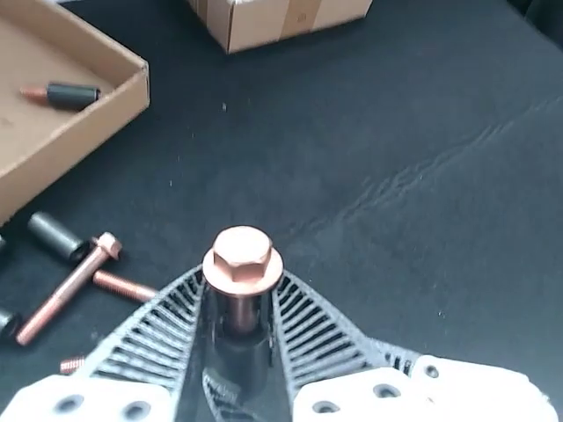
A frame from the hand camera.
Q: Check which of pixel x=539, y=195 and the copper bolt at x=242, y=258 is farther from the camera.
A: pixel x=539, y=195
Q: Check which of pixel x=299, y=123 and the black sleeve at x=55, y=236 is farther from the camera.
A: pixel x=299, y=123
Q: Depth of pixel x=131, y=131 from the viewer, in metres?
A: 0.29
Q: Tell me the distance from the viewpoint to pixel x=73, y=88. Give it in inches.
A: 11
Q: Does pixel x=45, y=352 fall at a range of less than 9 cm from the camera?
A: no
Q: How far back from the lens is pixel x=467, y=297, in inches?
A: 12
